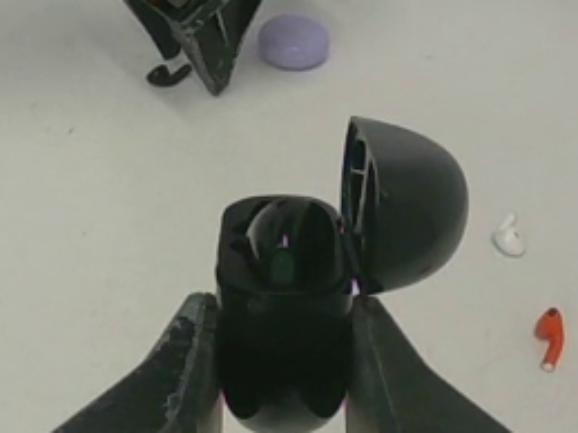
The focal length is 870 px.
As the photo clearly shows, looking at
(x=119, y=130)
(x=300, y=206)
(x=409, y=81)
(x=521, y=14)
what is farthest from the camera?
(x=521, y=14)

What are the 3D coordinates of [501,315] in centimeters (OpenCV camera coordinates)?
(11.0, 5.1, 44.8)

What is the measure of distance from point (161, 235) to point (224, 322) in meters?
0.35

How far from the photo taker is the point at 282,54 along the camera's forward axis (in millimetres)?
585

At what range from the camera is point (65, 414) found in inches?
15.23

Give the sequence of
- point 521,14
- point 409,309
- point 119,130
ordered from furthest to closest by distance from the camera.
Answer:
point 521,14 > point 119,130 > point 409,309

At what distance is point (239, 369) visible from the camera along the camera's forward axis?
5.02 inches

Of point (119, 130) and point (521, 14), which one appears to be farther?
point (521, 14)

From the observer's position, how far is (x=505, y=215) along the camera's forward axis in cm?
50.4

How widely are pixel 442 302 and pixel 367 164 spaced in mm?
328

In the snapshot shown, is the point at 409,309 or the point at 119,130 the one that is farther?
the point at 119,130

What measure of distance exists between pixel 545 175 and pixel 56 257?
11.59 inches

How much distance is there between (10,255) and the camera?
0.45 meters

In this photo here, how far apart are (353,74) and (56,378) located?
0.30 meters

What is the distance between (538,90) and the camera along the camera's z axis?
23.57 inches

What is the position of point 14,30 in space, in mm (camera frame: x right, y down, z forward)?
(-191, -130, 604)

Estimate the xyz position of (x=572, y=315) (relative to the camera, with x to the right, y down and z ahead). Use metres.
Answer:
(0.148, 0.052, 0.452)

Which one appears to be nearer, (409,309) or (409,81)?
(409,309)

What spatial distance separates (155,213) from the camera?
1.586 feet

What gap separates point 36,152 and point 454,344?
10.40 inches

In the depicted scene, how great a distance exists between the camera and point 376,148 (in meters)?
0.13

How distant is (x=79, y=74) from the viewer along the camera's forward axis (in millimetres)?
571
